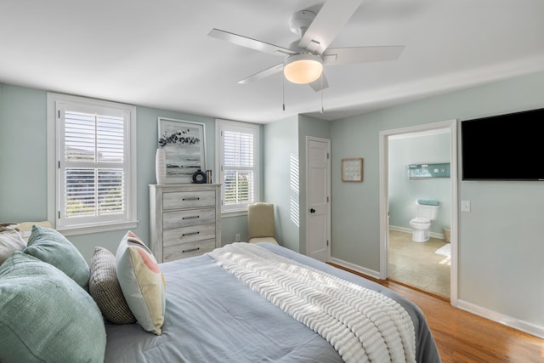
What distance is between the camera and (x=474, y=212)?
2754 mm

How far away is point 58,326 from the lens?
2.59ft

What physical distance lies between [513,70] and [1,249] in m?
3.85

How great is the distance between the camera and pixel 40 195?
2.76m

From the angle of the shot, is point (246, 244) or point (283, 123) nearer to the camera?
point (246, 244)

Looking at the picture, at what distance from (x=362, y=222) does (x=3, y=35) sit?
13.7 feet

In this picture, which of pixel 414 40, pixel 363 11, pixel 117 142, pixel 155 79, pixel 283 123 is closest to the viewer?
pixel 363 11

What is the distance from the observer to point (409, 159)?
20.7ft

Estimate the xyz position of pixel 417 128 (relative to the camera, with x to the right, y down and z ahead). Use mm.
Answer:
(1856, -671, 3189)

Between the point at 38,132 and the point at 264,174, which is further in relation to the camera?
the point at 264,174

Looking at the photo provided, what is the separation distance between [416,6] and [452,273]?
2.84 m

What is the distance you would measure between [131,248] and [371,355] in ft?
3.96

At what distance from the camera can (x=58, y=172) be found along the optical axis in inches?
112

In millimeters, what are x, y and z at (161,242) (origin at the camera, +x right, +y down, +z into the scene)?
(-1421, 790, 3234)

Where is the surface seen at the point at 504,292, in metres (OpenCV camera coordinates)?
(2.38, 1.14, 2.56)

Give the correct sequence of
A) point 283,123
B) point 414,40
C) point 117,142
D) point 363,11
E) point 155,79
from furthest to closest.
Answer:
point 283,123
point 117,142
point 155,79
point 414,40
point 363,11

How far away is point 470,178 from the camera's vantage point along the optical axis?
2742mm

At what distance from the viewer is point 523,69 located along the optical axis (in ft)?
7.53

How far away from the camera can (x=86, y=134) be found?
119 inches

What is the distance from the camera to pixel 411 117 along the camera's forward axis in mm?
3254

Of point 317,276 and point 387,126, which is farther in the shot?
point 387,126

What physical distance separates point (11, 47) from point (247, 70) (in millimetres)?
1771

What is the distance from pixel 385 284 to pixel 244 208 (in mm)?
2444
